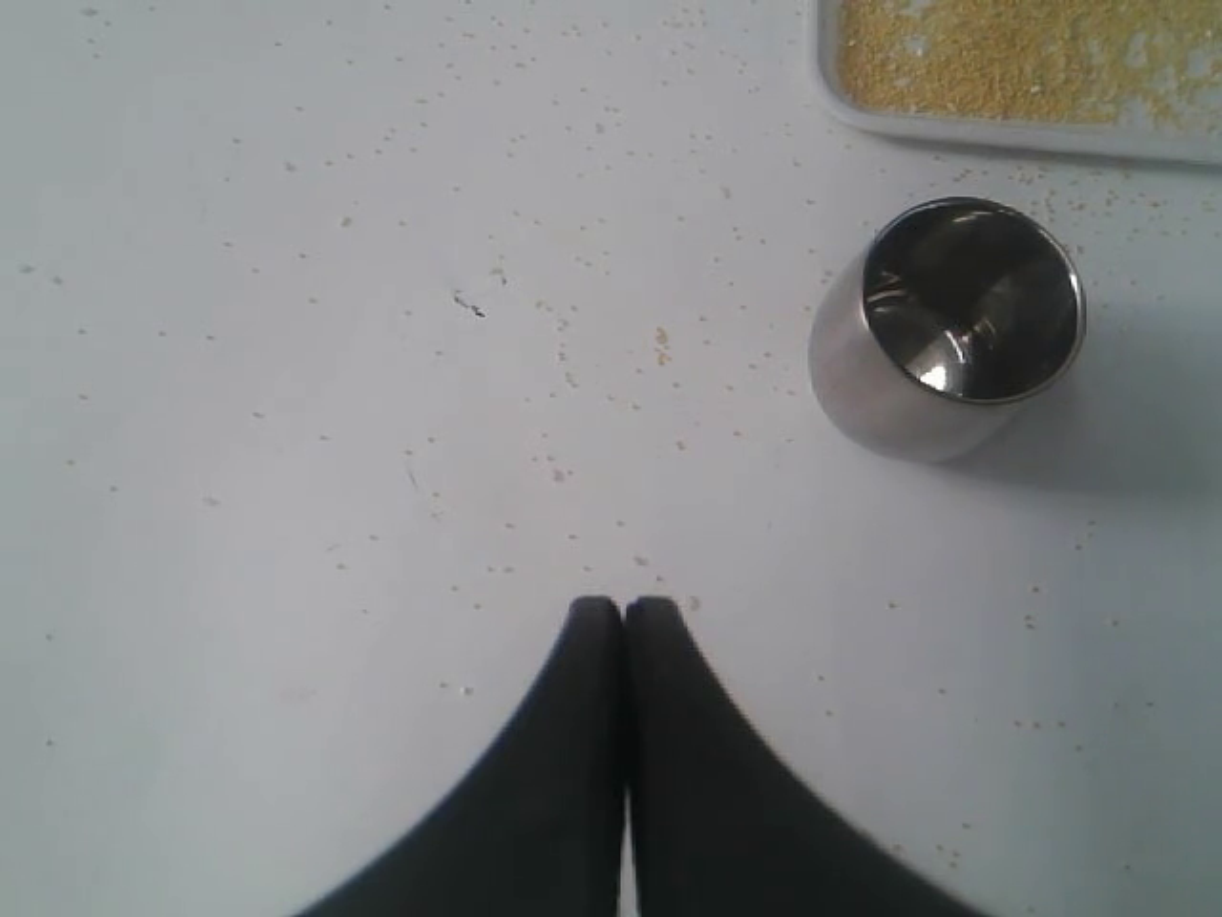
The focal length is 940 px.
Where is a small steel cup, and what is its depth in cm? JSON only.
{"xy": [951, 323], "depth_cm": 33.6}
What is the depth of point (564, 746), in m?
0.082
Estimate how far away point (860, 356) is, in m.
0.283
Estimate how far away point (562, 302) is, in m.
0.352
